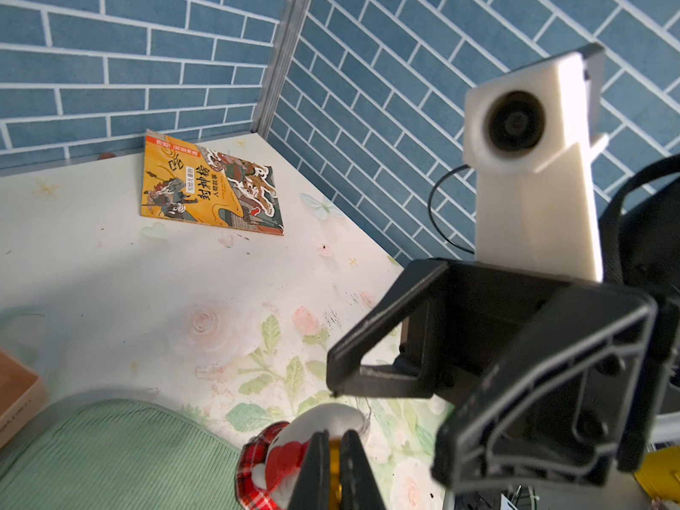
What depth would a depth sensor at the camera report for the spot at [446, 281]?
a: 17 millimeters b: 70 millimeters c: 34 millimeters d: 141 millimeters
d
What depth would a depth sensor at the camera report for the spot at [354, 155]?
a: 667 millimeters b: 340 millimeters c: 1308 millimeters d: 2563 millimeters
a
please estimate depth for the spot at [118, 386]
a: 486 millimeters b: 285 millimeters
b
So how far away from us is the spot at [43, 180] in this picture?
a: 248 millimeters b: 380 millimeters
b
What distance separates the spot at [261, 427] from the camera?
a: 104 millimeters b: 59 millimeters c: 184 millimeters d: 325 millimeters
d
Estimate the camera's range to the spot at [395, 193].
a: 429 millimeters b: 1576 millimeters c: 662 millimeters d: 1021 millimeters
c
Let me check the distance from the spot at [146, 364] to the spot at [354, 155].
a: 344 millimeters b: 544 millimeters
b
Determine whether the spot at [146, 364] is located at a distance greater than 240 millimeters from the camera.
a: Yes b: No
a
